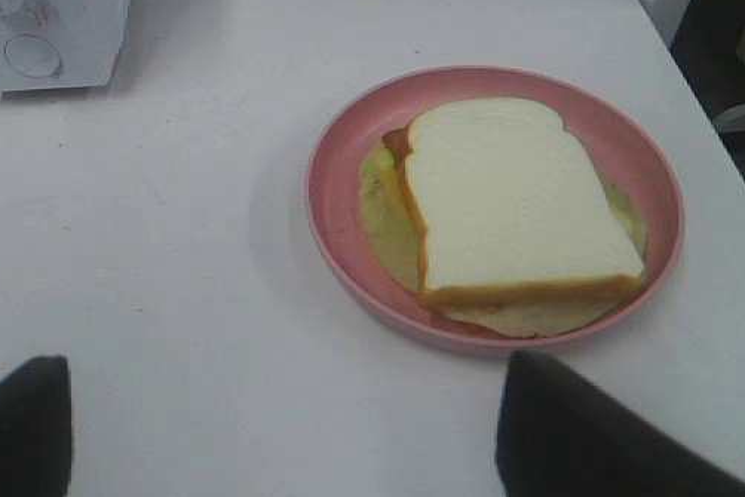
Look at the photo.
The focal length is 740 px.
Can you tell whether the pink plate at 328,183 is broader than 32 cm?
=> No.
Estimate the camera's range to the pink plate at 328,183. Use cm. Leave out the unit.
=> 45.3
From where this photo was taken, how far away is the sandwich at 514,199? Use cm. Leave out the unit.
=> 39.3
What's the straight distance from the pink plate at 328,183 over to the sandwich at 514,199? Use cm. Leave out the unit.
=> 11.2
